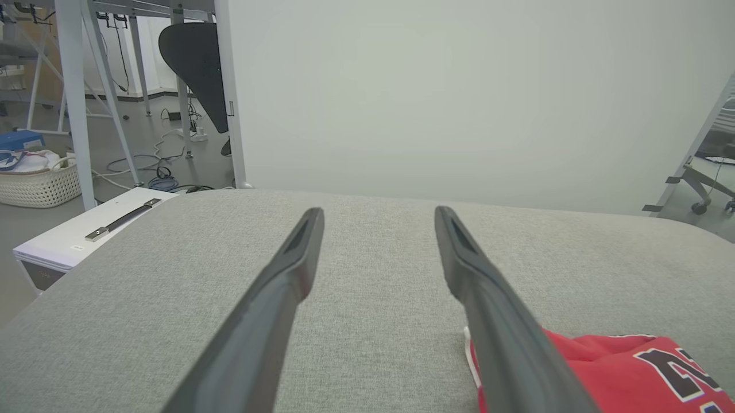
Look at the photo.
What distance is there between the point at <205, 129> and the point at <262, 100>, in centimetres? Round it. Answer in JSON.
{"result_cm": 153}

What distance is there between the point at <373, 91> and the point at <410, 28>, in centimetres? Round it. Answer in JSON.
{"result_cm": 15}

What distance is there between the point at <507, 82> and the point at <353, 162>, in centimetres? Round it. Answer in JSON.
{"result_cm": 41}

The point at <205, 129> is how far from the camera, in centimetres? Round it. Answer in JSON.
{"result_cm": 190}

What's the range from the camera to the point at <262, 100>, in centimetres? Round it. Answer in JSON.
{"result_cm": 66}

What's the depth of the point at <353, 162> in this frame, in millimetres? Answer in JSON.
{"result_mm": 728}

